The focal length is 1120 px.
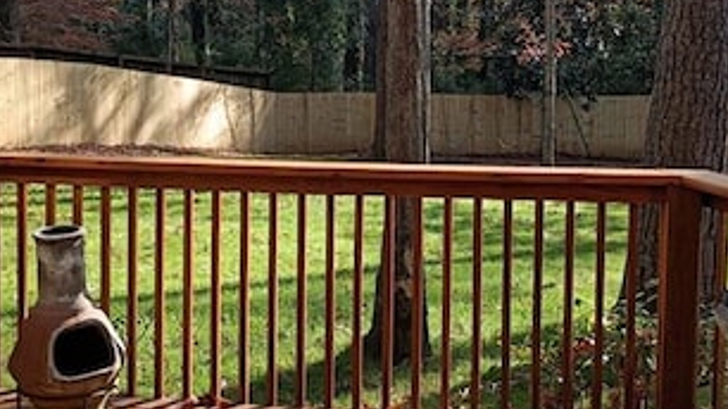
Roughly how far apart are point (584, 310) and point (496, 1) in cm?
869

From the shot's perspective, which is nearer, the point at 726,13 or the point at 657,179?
the point at 657,179

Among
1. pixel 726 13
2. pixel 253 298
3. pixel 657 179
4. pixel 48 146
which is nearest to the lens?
pixel 657 179

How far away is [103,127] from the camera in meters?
13.6

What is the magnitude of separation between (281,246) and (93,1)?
420 inches

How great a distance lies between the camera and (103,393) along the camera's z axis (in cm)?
365

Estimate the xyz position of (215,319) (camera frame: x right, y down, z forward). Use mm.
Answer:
(-537, 414, 4080)

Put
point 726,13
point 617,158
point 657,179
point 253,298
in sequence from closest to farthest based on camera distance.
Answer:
point 657,179 < point 726,13 < point 253,298 < point 617,158

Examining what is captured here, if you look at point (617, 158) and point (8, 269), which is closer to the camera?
point (8, 269)

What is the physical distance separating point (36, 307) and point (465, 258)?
5.41 meters

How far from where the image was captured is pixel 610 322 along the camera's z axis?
20.6 ft

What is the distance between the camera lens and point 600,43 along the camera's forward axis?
1502 cm

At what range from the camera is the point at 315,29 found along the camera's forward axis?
17046mm

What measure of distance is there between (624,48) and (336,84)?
4392 millimetres

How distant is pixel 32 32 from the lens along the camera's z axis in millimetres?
17688

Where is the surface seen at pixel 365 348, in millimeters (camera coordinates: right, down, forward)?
(7, 796, 6293)

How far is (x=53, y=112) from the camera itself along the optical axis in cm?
1293

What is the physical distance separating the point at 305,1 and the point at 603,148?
16.8 ft

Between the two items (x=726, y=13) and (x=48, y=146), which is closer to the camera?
(x=726, y=13)

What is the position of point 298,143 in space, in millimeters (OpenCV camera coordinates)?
(-920, -858, 15725)

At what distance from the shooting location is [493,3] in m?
15.4

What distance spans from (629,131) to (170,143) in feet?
20.3

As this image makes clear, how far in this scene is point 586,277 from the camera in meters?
8.17
